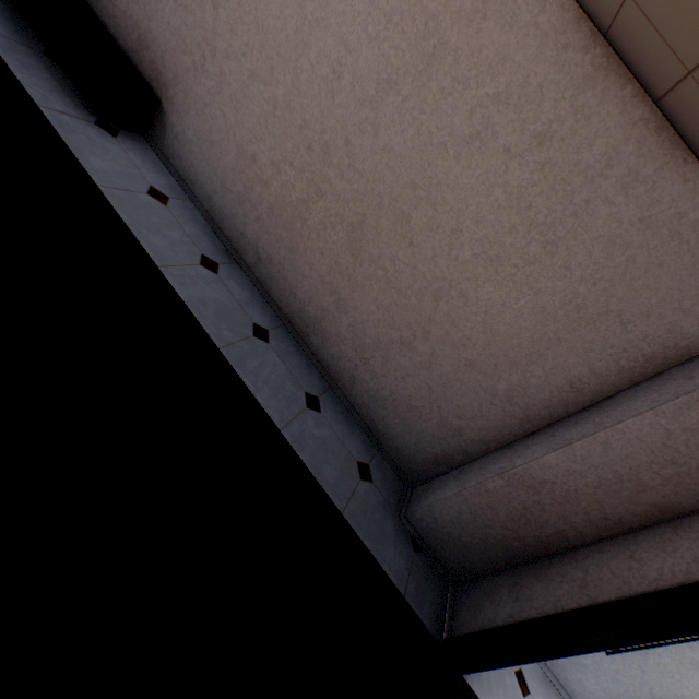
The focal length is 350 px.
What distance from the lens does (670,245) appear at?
224 cm

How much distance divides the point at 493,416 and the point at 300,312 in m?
1.93

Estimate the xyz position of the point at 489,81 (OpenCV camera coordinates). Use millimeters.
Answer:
(947, -1809, 2357)

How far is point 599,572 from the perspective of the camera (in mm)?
2281

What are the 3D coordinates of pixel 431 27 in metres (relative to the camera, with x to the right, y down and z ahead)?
(0.56, -2.20, 2.39)

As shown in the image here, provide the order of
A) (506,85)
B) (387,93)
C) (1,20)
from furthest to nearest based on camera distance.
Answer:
(1,20), (387,93), (506,85)

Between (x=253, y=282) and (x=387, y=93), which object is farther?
(x=253, y=282)

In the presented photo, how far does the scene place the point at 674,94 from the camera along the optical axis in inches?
75.4

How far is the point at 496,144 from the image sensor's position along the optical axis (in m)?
2.43

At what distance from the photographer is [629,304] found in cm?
240

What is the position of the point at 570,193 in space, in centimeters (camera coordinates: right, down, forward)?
(149, -105, 236)

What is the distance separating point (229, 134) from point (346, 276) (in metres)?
1.65

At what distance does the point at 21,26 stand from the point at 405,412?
4.68 meters

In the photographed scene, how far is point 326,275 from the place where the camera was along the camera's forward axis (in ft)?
10.3

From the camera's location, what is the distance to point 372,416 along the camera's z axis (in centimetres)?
332

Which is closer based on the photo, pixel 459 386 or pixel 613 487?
pixel 613 487

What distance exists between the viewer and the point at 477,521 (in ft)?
9.09

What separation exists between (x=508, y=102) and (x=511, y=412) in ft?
7.38

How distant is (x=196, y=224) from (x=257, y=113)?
110cm

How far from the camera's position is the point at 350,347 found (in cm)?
322

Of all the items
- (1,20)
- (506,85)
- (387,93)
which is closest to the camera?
(506,85)

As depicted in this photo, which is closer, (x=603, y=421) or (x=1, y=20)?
(x=603, y=421)

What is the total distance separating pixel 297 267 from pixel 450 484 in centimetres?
233
